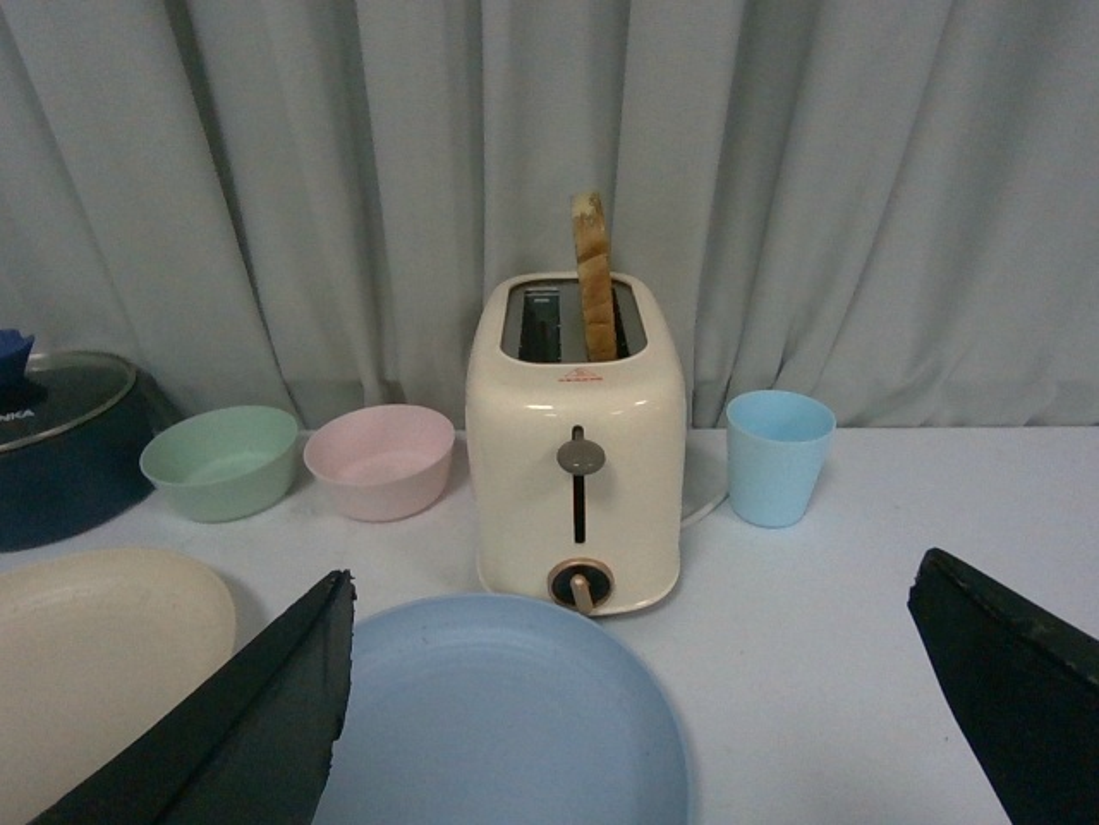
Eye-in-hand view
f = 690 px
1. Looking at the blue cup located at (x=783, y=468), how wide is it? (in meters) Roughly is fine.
about 0.07 meters
